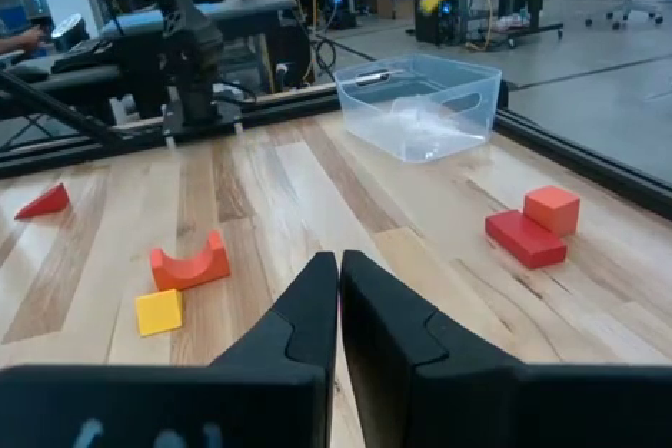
what sideways direction should the red-orange arch block at column 179, row 274 move in to be centred in the image horizontally? Format: JSON
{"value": "right"}

Which vertical direction in the frame gets the red-orange arch block at column 179, row 274 over to the orange cube at column 551, row 203? Format: JSON
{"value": "up"}

The yellow block at column 160, row 309 is the destination. Which way should the orange cube at column 551, row 203 be pushed: left or right? Format: JSON
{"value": "left"}

Which direction on screen, down or up, brings the yellow block at column 160, row 309 to the orange cube at column 551, row 203? Format: JSON
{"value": "up"}

If the gripper moves 30 cm forward, will its fingertips overshoot the yellow block at column 160, row 309? Format: JSON
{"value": true}

